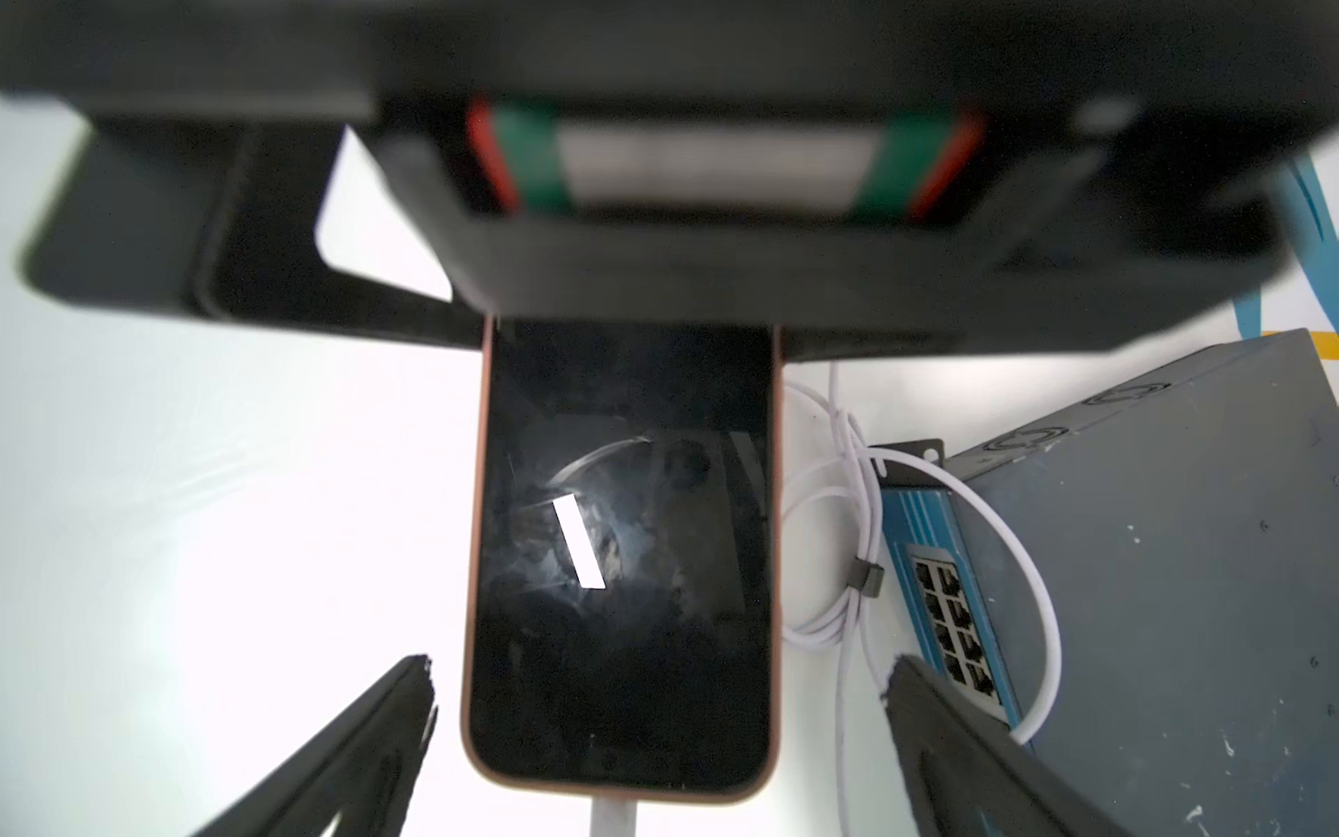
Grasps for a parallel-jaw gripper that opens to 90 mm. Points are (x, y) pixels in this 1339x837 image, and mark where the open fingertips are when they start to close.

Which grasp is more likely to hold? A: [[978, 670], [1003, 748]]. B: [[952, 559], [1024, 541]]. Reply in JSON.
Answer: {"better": "B", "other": "slips"}

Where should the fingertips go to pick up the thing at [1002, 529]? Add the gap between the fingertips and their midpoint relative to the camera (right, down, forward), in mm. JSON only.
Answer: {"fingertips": [[974, 594], [1023, 586]], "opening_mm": 26, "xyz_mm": [139, 68, 191]}

